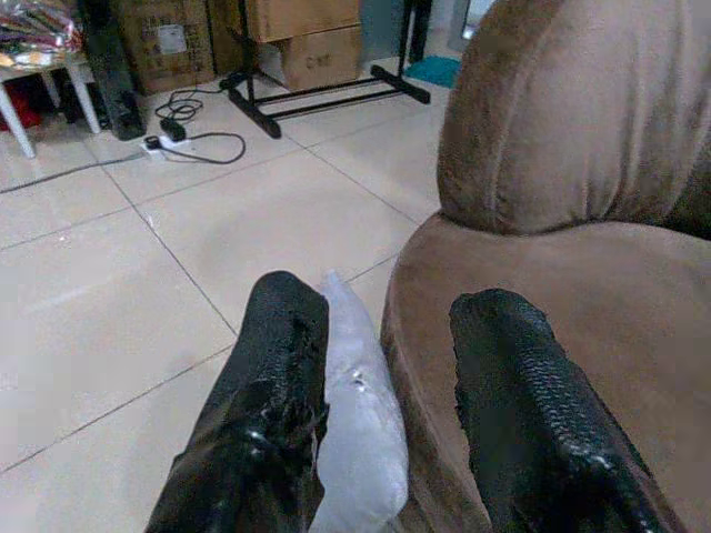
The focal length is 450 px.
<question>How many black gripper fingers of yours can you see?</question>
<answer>I can see two black gripper fingers.</answer>
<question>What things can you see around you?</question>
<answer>I can see a brown cushioned seat, a white plastic-looking bag, cardboard boxes, a black metal stand, cables on a tiled floor, and a white-legged table or stool with colorful items on it.</answer>
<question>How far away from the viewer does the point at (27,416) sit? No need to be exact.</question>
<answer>Roughly 0.75 meters.</answer>
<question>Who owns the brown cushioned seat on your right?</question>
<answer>I can't tell who owns it from a photo.</answer>
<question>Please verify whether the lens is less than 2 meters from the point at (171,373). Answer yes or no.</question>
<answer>Yes.</answer>
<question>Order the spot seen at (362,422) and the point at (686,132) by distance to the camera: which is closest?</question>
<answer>The closer one is the spot seen at (362,422).</answer>
